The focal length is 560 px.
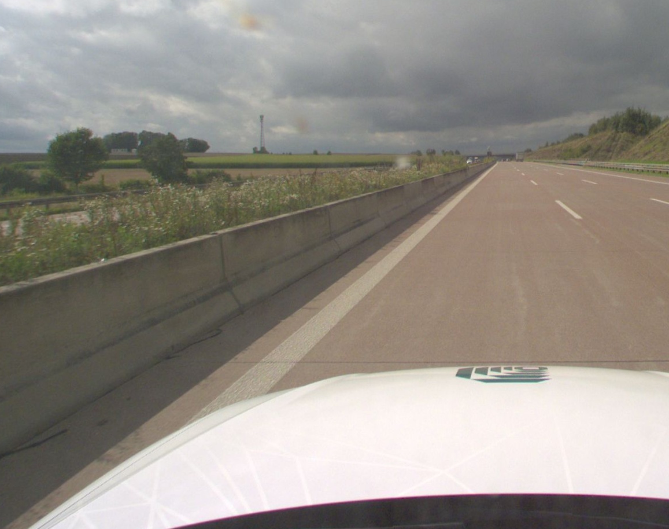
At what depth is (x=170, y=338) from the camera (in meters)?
5.29

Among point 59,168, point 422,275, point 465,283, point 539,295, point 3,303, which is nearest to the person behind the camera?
point 3,303

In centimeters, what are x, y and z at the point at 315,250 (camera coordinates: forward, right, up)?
(877, -21, 21)

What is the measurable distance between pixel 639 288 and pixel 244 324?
4.23 m

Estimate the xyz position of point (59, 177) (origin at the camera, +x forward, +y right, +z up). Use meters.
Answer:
(71.95, -28.96, 10.19)

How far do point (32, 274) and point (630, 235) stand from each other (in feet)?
30.4

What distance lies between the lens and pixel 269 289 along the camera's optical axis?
6983mm

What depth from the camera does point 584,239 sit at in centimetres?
960

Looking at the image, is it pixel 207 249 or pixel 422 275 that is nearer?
pixel 207 249

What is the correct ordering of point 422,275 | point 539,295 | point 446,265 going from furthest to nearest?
point 446,265 > point 422,275 > point 539,295

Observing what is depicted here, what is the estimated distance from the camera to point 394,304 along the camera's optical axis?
618 centimetres

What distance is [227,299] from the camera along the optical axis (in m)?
6.25

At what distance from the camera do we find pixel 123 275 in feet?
16.1

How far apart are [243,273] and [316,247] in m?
2.31

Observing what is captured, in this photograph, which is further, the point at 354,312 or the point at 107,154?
the point at 107,154

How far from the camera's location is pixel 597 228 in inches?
434

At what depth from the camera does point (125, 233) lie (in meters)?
6.32

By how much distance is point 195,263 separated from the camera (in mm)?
5867

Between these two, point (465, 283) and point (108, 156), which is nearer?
point (465, 283)

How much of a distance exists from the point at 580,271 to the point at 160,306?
4.91m

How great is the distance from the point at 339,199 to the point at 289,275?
3.56 metres

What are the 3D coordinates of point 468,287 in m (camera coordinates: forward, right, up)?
(6.58, 1.56, -0.30)

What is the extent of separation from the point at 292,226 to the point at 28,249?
360cm
